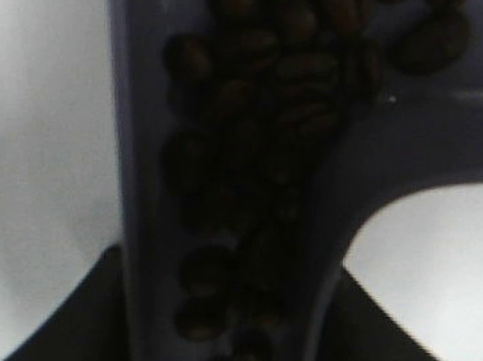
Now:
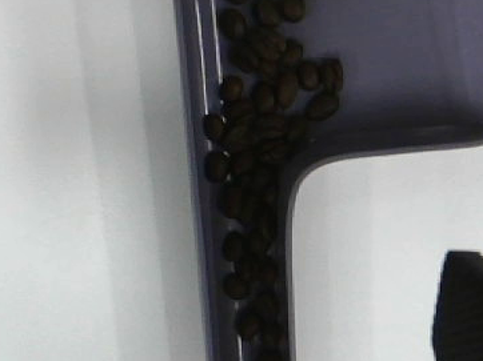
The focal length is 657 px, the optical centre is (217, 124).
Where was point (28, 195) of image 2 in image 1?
out of view
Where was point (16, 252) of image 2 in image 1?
out of view
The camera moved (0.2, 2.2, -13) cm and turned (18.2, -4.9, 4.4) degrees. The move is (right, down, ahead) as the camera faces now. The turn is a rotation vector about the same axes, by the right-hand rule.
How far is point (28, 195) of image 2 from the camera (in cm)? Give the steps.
In image 1: out of view, so can't triangulate
Depth: about 25.0 cm
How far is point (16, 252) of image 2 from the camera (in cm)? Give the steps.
In image 1: out of view, so can't triangulate
Depth: about 25.5 cm
